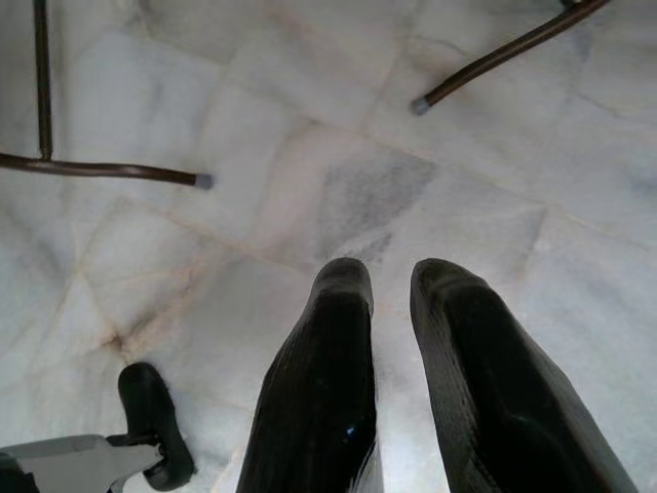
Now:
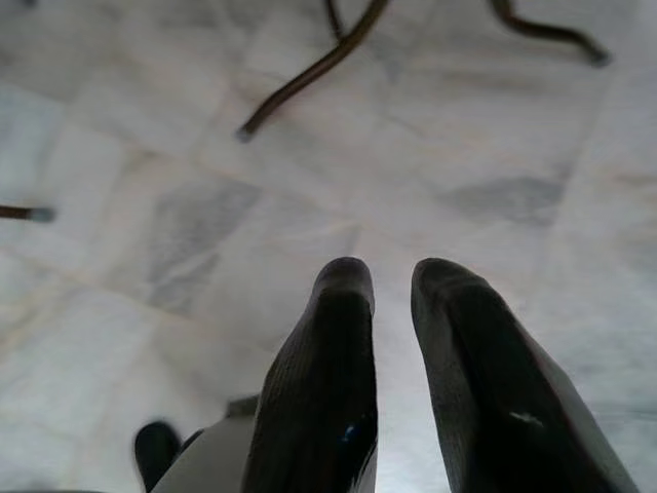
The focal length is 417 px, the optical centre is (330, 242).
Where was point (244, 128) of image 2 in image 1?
[422, 102]
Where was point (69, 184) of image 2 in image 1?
[226, 149]
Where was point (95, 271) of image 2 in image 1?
[260, 242]
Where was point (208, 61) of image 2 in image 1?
[376, 25]
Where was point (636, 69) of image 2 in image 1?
out of view
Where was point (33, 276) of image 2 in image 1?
[193, 243]
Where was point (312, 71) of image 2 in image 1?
[529, 39]
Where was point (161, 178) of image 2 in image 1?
[326, 148]
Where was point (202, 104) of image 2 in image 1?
[369, 71]
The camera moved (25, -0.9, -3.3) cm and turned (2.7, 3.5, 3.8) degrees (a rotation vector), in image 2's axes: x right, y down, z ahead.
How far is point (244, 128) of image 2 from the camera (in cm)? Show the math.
Same point in image 1: (422, 102)
Lens distortion: small
Corrected for the turn = (422, 102) rotated by (-2.7, -3.5, -3.8) degrees = (386, 120)
Disparity in x = 386 − 244 = 142 px
Pixels from centre = 386 − 330 = 56 px
Depth = (focal length × move right − pixels from centre × move ahead) ÷ disparity = (417 × 25 − 56 × (-3.3)) ÷ 142 = (10425 − (-184.8)) ÷ 142 = 10609.8 ÷ 142 = 74.7 cm
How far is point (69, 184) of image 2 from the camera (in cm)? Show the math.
Same point in image 1: (226, 149)
Lens distortion: small
Corrected for the turn = (226, 149) rotated by (-2.7, -3.5, -3.8) degrees = (194, 176)
Disparity in x = 194 − 69 = 125 px
Pixels from centre = 194 − 330 = -136 px
Depth = (focal length × move right − pixels from centre × move ahead) ÷ disparity = (417 × 25 − (-136) × (-3.3)) ÷ 125 = (10425 − 448.8) ÷ 125 = 9976.2 ÷ 125 = 79.8 cm
